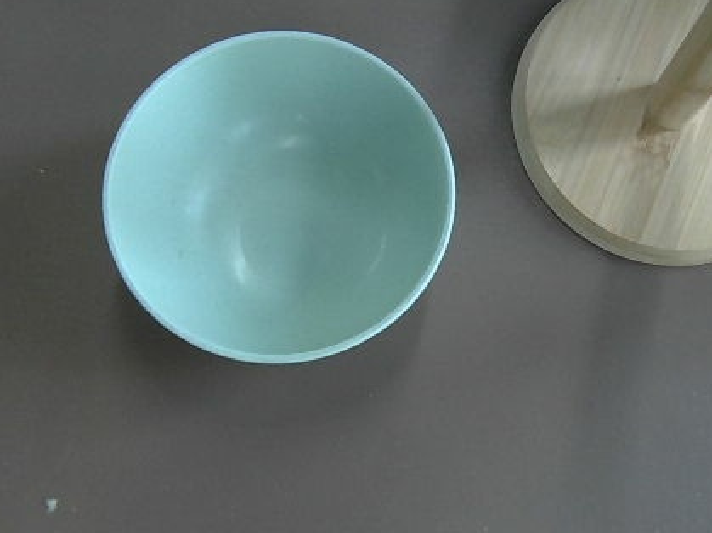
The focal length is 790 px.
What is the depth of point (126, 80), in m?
0.368
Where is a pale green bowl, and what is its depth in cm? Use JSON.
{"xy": [279, 180], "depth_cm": 35.2}
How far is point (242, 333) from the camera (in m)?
0.312
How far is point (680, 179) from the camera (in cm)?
36.5
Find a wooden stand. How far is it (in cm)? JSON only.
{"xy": [668, 116], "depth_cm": 35.7}
